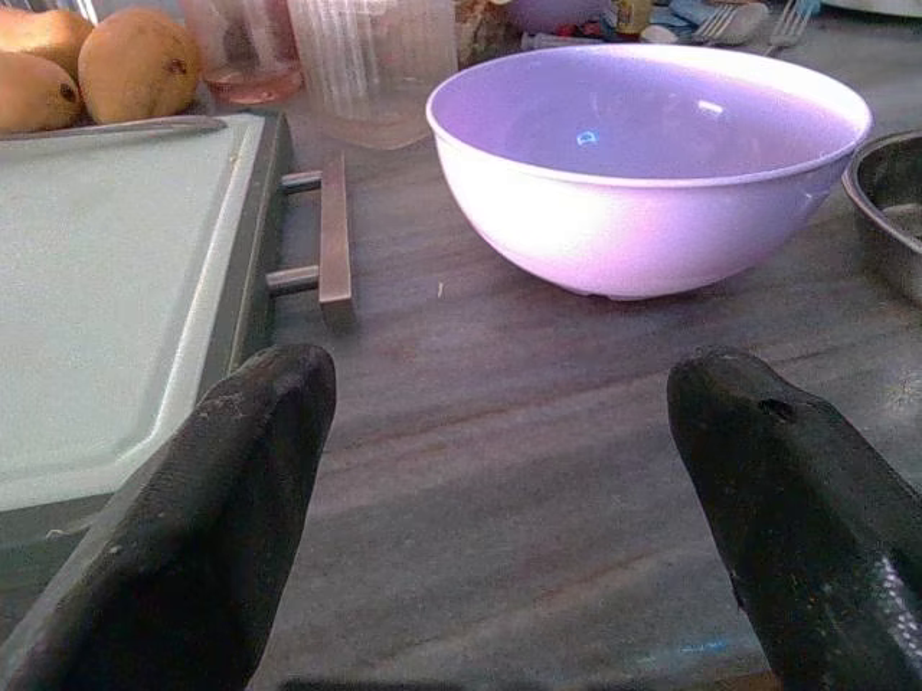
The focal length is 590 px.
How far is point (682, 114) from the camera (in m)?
0.238
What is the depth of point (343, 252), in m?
0.213
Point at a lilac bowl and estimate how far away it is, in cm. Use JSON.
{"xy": [647, 159], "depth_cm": 24.3}
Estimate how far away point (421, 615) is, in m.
0.122
